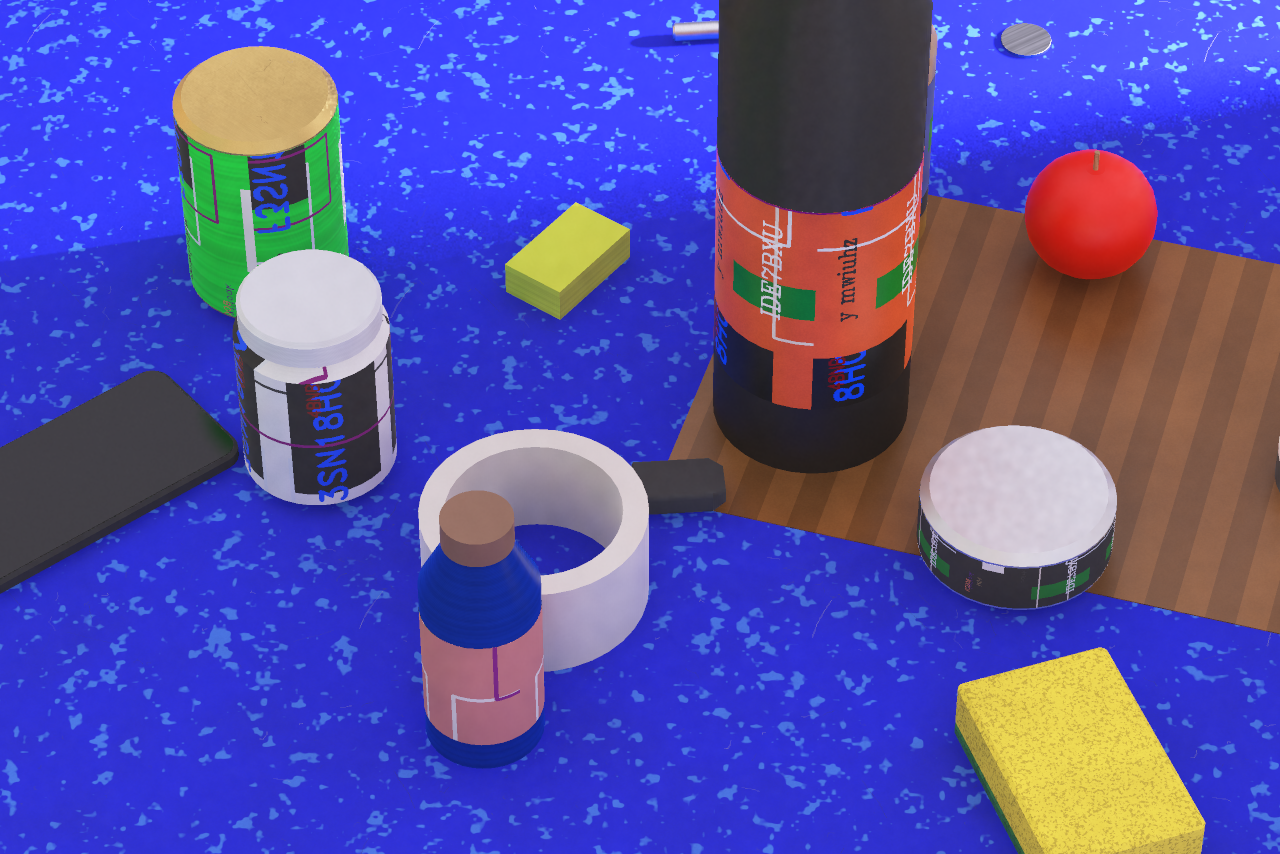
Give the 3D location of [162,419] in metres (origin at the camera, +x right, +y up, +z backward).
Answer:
(-0.213, 0.003, -1.850)

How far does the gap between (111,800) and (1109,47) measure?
2.165ft

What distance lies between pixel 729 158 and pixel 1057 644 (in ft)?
0.821

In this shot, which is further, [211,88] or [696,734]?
[211,88]

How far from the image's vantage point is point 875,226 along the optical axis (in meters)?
1.740

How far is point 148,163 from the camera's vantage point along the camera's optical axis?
1.985 meters

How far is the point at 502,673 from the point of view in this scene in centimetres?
167.7

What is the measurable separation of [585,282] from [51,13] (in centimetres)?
33.9

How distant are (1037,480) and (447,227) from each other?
0.333 m

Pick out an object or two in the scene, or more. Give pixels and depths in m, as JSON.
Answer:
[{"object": "can", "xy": [1016, 517], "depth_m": 1.768}, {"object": "bottle", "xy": [481, 636], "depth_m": 1.659}]

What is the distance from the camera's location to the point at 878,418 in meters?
1.827

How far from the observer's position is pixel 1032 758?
1680 mm

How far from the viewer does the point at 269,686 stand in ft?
5.736

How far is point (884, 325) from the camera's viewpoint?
178.7 cm

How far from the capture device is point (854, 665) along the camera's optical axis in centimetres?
175.6

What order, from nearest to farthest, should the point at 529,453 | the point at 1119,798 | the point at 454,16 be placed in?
the point at 1119,798 < the point at 529,453 < the point at 454,16

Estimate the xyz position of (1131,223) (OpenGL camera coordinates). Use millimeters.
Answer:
(224, 93, -1890)

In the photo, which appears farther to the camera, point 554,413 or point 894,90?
point 554,413
